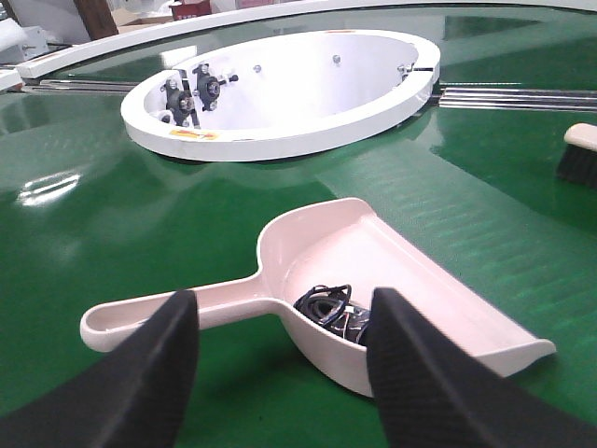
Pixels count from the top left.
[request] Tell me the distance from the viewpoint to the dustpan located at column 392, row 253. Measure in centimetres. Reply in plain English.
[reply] The camera depth at the dustpan located at column 392, row 253 is 44.4 centimetres.
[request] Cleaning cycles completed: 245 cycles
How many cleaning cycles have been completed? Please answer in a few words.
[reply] 245 cycles
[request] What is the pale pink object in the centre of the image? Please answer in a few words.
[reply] A dustpan
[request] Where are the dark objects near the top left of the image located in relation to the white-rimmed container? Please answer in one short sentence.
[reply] The dark objects are inside the white-rimmed container.
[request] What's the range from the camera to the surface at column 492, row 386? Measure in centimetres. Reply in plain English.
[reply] Relative to the camera, the surface at column 492, row 386 sits at a depth of 8.0 centimetres.
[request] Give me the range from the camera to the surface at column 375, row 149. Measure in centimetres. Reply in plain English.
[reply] The surface at column 375, row 149 sits 63.7 centimetres from the camera.
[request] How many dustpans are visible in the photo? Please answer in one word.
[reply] One
